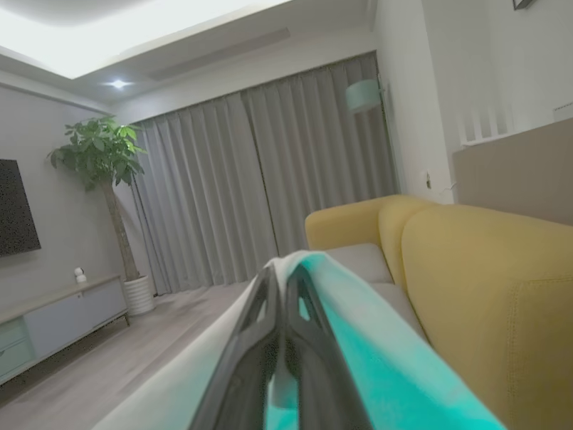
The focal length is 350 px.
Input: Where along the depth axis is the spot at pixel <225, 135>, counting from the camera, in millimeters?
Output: 3976 mm
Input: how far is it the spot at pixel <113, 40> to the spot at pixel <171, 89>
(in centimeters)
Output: 81.4 cm
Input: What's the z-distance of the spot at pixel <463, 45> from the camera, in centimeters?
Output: 176.2 cm
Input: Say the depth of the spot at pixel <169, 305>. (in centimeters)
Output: 365.7 cm
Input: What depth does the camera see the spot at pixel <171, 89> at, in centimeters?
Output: 401.8 cm
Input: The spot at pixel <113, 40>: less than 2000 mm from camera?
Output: nope
